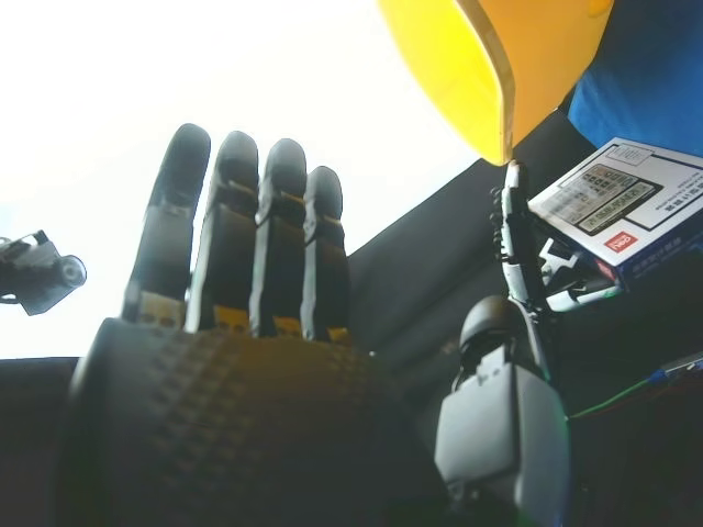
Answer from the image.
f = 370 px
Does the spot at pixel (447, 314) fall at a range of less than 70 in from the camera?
Yes.
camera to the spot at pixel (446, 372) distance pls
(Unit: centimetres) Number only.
87.9
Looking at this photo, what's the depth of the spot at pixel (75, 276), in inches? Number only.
9.2
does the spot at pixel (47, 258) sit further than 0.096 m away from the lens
Yes.
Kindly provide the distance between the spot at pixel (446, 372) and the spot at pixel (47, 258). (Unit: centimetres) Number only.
79.6
